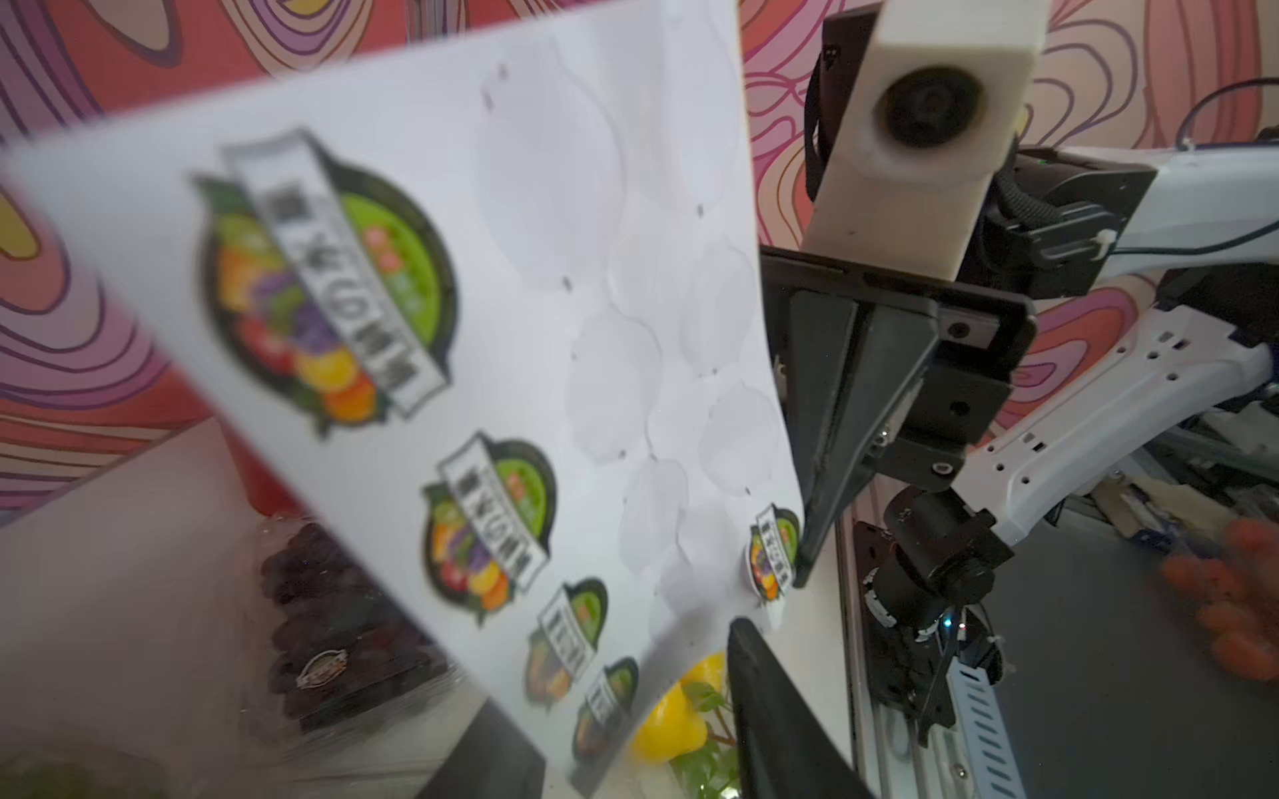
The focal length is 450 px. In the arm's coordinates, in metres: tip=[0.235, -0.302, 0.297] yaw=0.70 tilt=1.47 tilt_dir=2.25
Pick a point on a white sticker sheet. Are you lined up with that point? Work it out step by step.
White sticker sheet: pixel (433, 254)
Where the gripper would land if it went straight down: (642, 644)
Error right in the image: about -0.036 m
Error up in the image: about -0.006 m, ignoring height (the point only appears above the landing spot because of the viewpoint)
Image right, in the arm's axes = (cos(yaw), sin(yaw)) = (cos(0.70), sin(0.70)) = (0.765, 0.644)
Image up, in the arm's axes = (-sin(yaw), cos(yaw)) = (-0.644, 0.765)
Move = error right * image right + error up * image up = -0.036 * (0.765, 0.644) + (-0.006) * (-0.644, 0.765) = (-0.024, -0.028) m
Goal = tip + move = (0.235, -0.302) + (-0.024, -0.028) = (0.211, -0.330) m
Distance to move = sqrt((-0.024)^2 + (-0.028)^2) = 0.037 m
Lined up (within 0.02 m)? 0.037 >= 0.02, so no
